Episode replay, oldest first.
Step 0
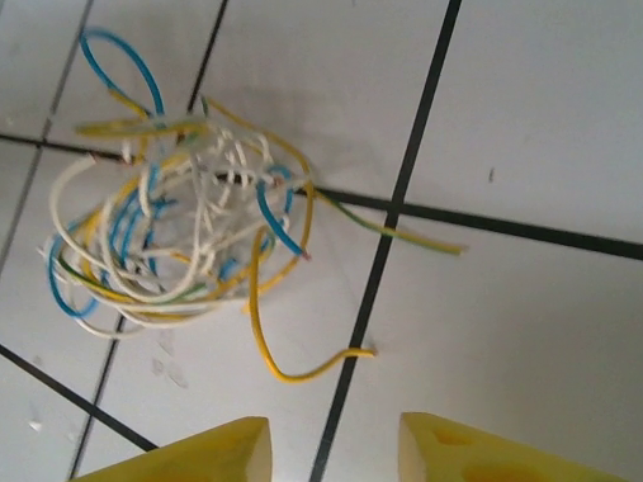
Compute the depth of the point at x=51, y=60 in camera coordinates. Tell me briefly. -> Depth: 26.8 cm.
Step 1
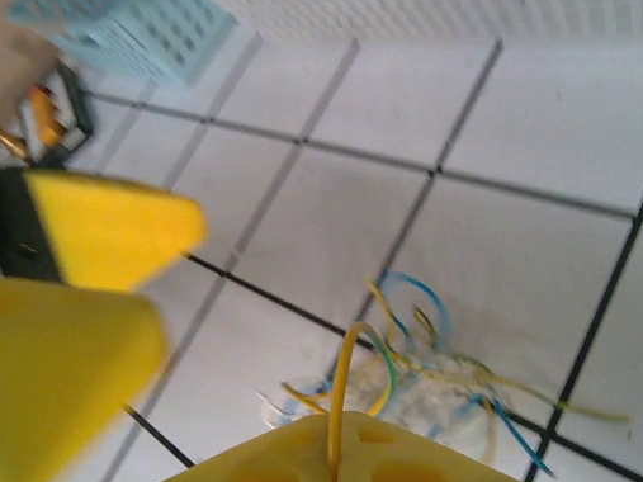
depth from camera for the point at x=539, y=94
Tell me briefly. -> Estimated at 26.3 cm.
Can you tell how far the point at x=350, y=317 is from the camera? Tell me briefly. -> Somewhere near 25.9 cm.
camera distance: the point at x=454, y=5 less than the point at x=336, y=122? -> Yes
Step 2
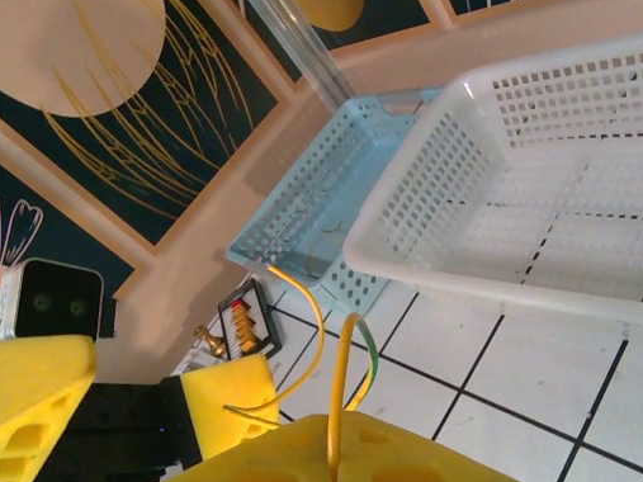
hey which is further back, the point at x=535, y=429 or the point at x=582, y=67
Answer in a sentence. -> The point at x=582, y=67 sits farther back.
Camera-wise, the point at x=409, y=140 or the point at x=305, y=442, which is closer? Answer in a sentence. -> The point at x=305, y=442 is nearer the lens.
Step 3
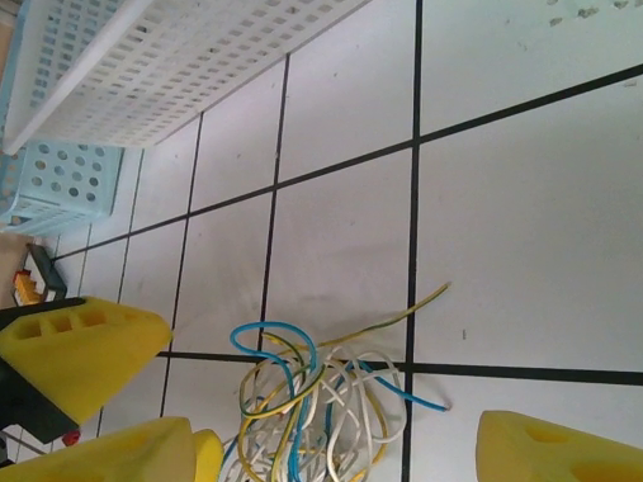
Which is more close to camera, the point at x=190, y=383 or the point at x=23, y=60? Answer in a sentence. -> The point at x=190, y=383 is closer to the camera.
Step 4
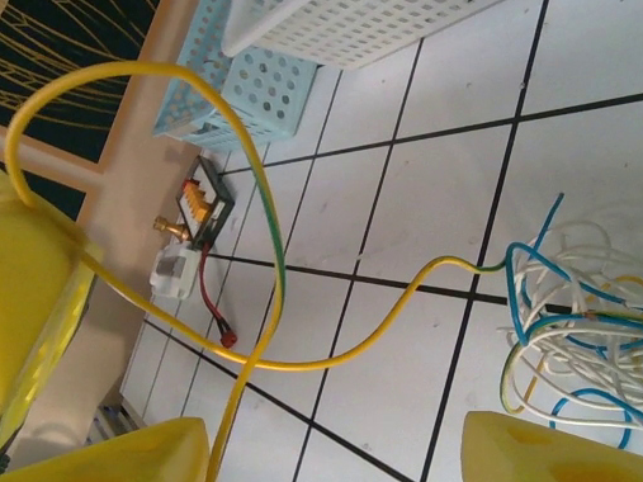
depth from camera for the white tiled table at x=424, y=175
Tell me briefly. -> Close to 32.0 cm.
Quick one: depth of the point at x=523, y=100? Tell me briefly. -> 27.5 cm, roughly.
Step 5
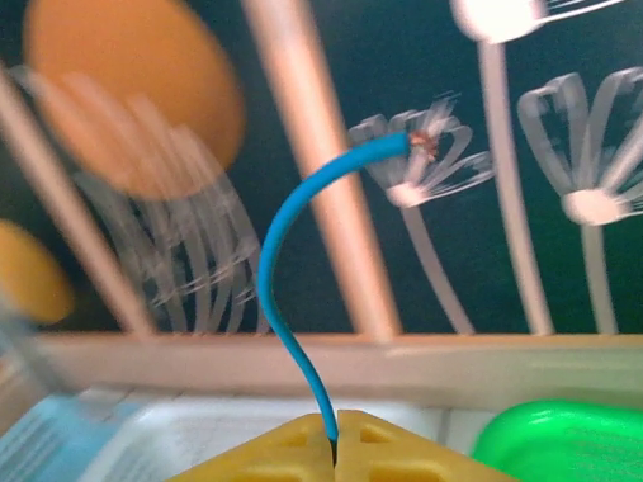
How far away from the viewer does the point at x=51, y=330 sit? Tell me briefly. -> Looks like 77.6 cm.
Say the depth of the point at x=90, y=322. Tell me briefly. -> Close to 72.8 cm.
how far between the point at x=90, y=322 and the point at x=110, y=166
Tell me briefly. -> roughly 29.2 cm
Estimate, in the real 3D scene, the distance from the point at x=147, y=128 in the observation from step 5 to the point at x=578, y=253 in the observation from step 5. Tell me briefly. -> Straight line: 41.7 cm.
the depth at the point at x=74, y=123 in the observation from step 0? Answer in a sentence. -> It's about 24.3 cm away.
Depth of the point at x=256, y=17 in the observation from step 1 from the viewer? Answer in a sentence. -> I'd say 34.5 cm.
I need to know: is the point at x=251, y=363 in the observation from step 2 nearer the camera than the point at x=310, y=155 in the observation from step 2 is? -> Yes
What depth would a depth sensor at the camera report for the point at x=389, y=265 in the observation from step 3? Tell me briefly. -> Close to 22.3 cm.
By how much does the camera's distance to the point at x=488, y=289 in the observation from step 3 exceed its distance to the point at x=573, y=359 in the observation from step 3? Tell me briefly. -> Roughly 2.7 cm.
